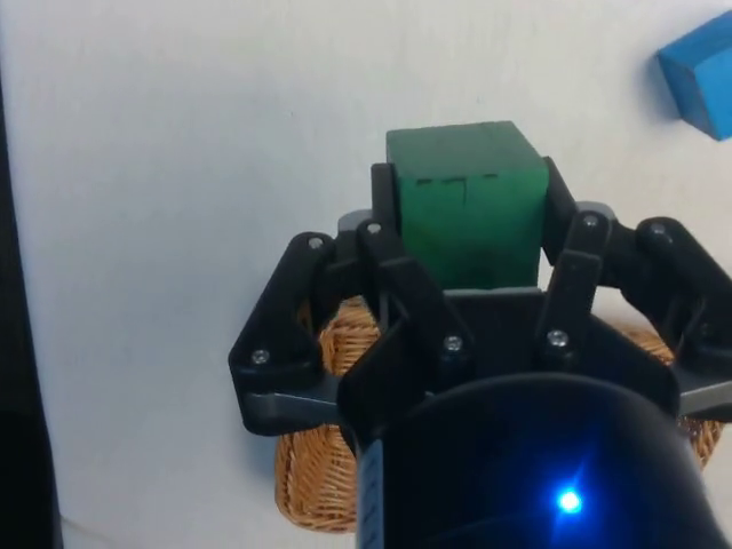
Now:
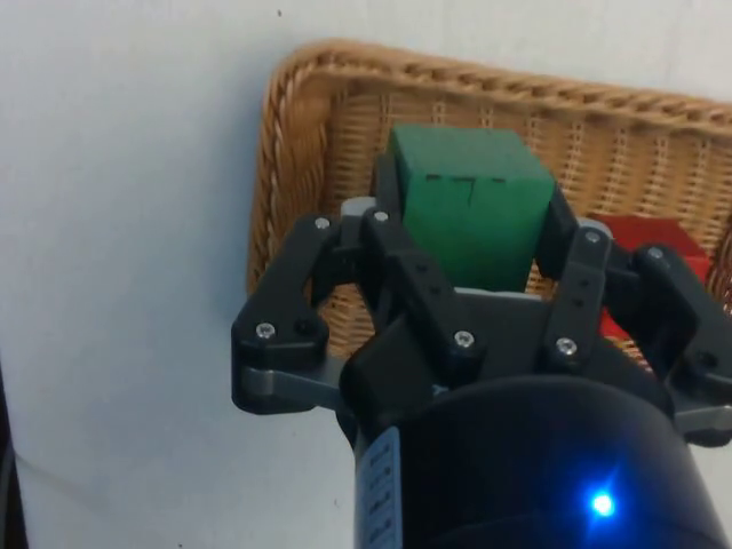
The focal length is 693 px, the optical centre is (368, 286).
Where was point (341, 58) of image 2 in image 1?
[352, 323]
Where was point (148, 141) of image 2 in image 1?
[191, 347]
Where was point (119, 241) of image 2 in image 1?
[164, 419]
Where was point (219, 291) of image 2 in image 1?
[244, 451]
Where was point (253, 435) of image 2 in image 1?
out of view
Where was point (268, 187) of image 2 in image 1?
hidden
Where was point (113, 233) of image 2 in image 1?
[160, 413]
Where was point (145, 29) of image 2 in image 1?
[193, 272]
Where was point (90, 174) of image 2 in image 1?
[144, 372]
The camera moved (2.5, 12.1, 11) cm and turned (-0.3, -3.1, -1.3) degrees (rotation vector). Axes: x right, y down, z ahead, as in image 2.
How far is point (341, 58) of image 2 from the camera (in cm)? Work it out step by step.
Same point in image 1: (352, 323)
Lens distortion: small
With the camera's turn undone = (352, 323) rotated by (0.3, 3.1, 1.3) degrees = (389, 319)
Parallax in y = 319 − 58 = 261 px
Pixels from centre = 319 − 286 = 33 px
Depth = (focal length × move down − pixels from centre × move ahead) / parallax = (693 × 12.1 − 33 × 11) / 261 = (8385.3 − 363) / 261 = 8022.3 / 261 = 30.7 cm
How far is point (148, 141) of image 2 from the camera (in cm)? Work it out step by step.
Same point in image 1: (191, 347)
Lens distortion: small
With the camera's turn undone = (191, 347) rotated by (0.3, 3.1, 1.3) degrees = (229, 339)
Parallax in y = 339 − 141 = 198 px
Pixels from centre = 339 − 286 = 53 px
Depth = (focal length × move down − pixels from centre × move ahead) / parallax = (693 × 12.1 − 53 × 11) / 198 = (8385.3 − 583) / 198 = 7802.3 / 198 = 39.4 cm
